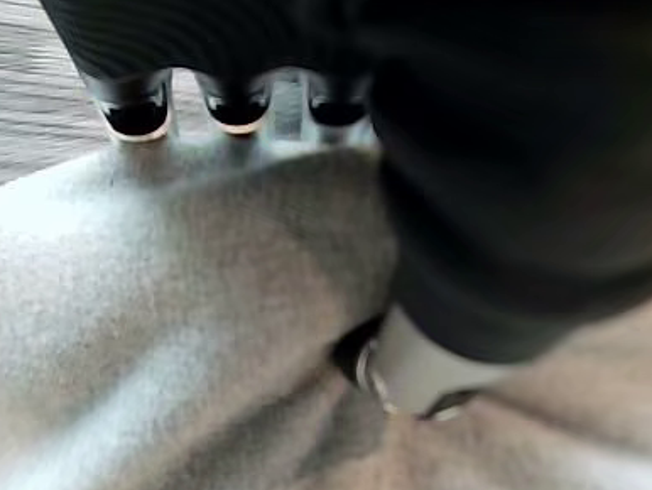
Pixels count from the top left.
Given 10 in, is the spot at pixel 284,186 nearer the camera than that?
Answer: yes
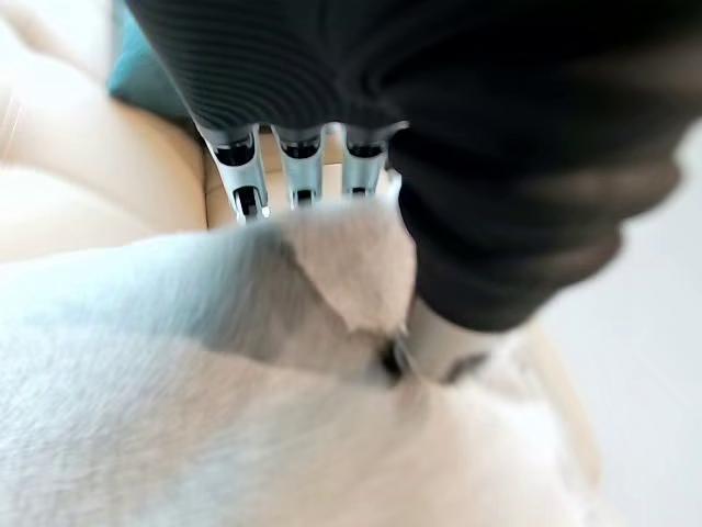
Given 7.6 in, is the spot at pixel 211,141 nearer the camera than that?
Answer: yes
